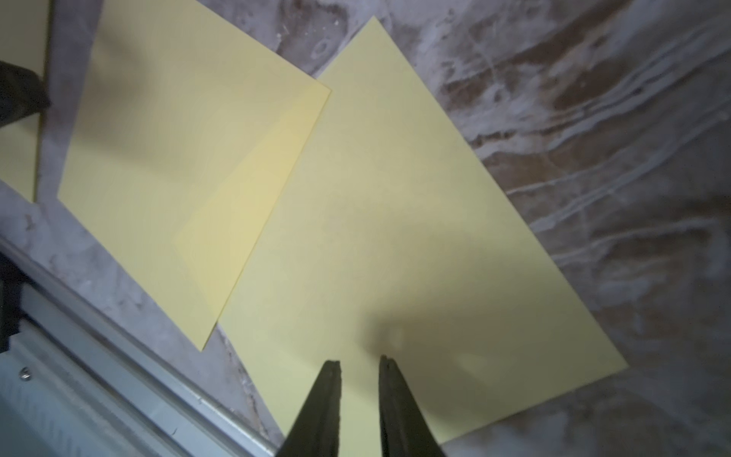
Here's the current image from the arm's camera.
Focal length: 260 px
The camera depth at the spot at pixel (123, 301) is 160 mm.
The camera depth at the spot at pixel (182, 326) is 146 mm.
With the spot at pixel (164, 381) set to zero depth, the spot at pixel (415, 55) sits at -59 mm.
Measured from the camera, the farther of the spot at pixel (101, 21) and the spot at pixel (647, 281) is the spot at pixel (101, 21).
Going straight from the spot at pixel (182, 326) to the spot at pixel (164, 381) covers 39 mm.
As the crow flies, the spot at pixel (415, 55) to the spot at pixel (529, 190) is 61 mm.
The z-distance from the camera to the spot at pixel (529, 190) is 88 mm.
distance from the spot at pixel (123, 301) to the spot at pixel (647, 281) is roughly 254 mm
